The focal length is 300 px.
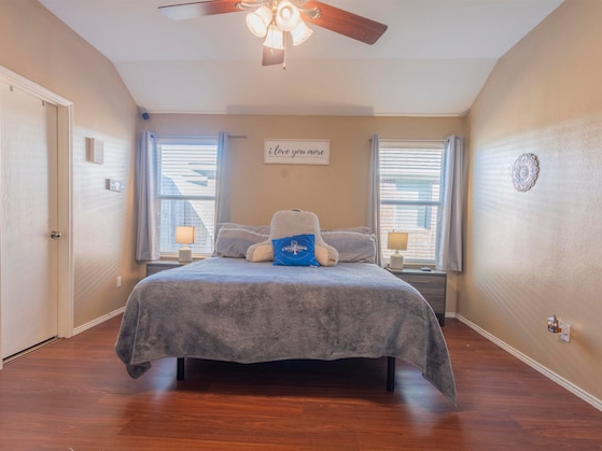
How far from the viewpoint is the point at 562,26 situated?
207 cm

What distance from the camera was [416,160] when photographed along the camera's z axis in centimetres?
352

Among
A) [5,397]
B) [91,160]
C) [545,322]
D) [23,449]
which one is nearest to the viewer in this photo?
[23,449]

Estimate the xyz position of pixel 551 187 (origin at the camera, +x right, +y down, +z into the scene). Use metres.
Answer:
(1.83, -0.28, 2.13)

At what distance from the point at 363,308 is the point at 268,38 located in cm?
169

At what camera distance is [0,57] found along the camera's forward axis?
79.6 inches

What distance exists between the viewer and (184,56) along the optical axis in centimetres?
296

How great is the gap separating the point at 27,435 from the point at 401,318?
78.4 inches

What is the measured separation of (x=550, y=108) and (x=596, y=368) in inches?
69.9

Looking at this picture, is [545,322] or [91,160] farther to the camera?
[91,160]

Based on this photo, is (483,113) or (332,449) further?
(483,113)

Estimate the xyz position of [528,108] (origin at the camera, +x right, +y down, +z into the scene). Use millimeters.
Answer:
(1863, -962, 2388)

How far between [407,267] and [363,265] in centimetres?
100

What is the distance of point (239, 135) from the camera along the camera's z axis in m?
3.55

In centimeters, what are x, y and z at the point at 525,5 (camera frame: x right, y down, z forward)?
(168, -165, 218)

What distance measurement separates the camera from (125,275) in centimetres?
341

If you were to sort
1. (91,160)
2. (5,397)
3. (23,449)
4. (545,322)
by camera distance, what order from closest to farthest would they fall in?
1. (23,449)
2. (5,397)
3. (545,322)
4. (91,160)

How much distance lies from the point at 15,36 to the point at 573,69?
3.86 m

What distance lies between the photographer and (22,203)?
2.28 meters

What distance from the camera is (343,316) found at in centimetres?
174

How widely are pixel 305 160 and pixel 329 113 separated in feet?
2.03

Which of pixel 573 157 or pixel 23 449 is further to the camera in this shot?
pixel 573 157

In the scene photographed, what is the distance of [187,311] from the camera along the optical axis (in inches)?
69.2
